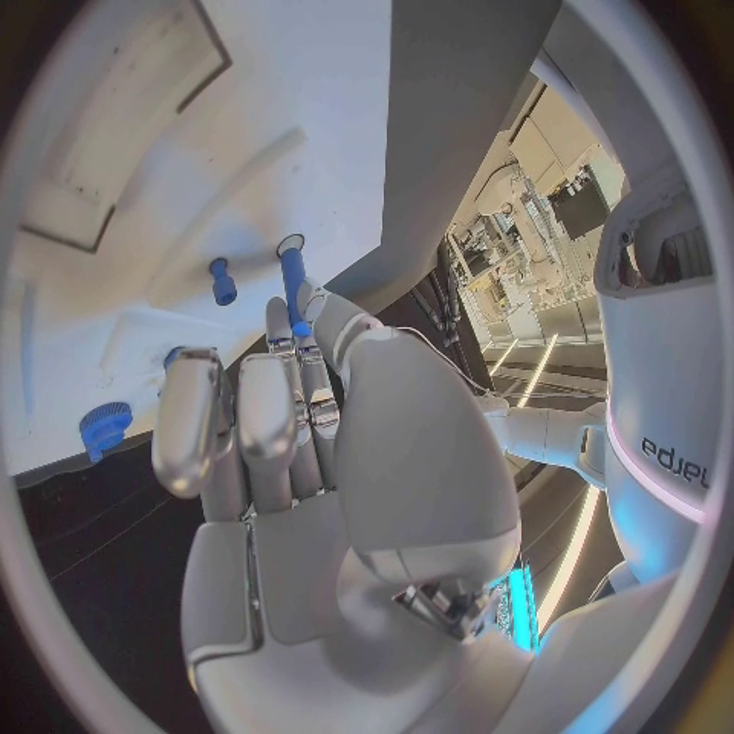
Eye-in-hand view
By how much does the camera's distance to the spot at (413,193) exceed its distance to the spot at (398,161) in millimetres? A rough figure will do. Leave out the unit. 50
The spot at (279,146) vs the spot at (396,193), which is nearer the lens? spot at (279,146)
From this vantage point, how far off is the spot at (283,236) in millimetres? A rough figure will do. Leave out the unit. 122
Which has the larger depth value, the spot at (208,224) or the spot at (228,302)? spot at (228,302)
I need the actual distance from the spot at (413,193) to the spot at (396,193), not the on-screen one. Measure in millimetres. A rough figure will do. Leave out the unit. 28
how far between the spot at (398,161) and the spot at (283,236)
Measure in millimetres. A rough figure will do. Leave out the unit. 96
